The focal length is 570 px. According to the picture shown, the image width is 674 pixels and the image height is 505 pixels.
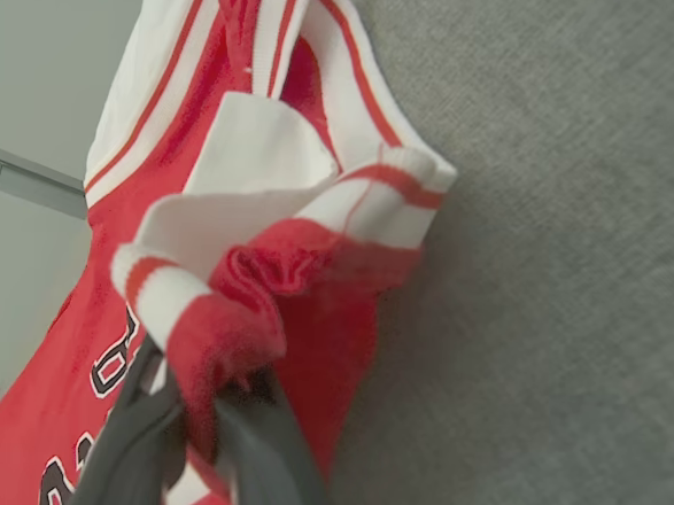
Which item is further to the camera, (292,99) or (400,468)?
(292,99)

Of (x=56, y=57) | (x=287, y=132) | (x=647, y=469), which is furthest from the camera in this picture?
(x=56, y=57)

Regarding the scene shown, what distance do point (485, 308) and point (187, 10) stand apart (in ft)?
0.547

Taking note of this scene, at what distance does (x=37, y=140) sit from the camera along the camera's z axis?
72.5 centimetres

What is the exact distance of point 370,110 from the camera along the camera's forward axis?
0.570ft

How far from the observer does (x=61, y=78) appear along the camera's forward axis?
675mm

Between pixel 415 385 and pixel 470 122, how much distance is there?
0.066 m

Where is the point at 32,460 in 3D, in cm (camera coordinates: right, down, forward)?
(-19.3, 13.7, 32.9)

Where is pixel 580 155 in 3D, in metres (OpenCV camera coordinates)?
(0.048, -0.020, 0.133)

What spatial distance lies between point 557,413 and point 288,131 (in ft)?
0.338

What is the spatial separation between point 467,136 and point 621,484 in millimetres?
82

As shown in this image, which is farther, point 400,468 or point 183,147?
point 183,147

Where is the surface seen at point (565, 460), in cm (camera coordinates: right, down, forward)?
(4.3, 4.0, 12.1)

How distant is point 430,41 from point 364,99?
2.2 centimetres

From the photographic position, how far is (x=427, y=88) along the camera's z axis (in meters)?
0.167

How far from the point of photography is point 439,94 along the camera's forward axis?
0.163m

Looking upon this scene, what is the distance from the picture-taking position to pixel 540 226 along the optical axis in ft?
0.442

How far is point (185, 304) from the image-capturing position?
0.090 meters

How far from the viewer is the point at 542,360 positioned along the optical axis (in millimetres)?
128

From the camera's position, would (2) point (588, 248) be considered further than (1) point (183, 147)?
No

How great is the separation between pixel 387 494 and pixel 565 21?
11.7cm

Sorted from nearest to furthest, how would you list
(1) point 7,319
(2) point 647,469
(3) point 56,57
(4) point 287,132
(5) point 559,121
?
1. (2) point 647,469
2. (5) point 559,121
3. (4) point 287,132
4. (3) point 56,57
5. (1) point 7,319

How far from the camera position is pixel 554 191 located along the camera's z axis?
0.442ft
